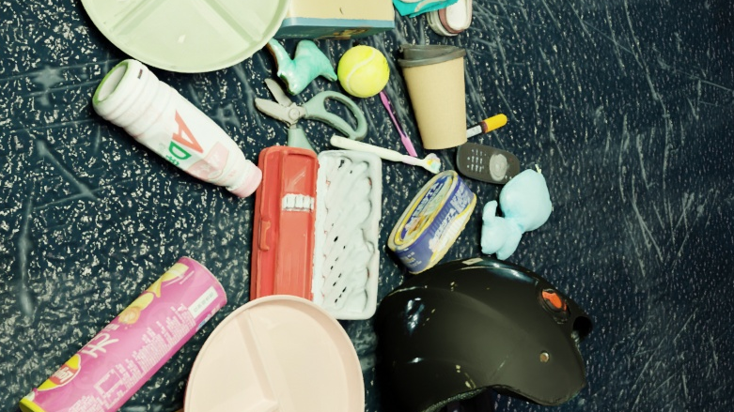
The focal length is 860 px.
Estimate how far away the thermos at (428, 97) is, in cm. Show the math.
Opposite edges: (431, 44), (434, 149)
Real size across the view ~ 14.2 cm
Size in the image = sqrt((434 - 431)**2 + (149 - 44)**2) = 105 px
Depth = focal length * real size / size in the image = 860 * 14.2 / 105 = 116.3 cm
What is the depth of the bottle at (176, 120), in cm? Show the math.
Opposite edges: (103, 77), (260, 182)
Real size across the view ~ 20.3 cm
Size in the image = sqrt((260 - 103)**2 + (182 - 77)**2) = 189 px
Depth = focal length * real size / size in the image = 860 * 20.3 / 189 = 92.4 cm
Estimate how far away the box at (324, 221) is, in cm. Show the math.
Opposite edges: (339, 150), (339, 319)
Real size across the view ~ 19.9 cm
Size in the image = 319 - 150 = 169 px
Depth = focal length * real size / size in the image = 860 * 19.9 / 169 = 101.3 cm
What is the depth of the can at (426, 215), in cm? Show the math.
Opposite edges: (464, 181), (400, 262)
Real size across the view ~ 13.6 cm
Size in the image = sqrt((464 - 400)**2 + (262 - 181)**2) = 103 px
Depth = focal length * real size / size in the image = 860 * 13.6 / 103 = 113.6 cm
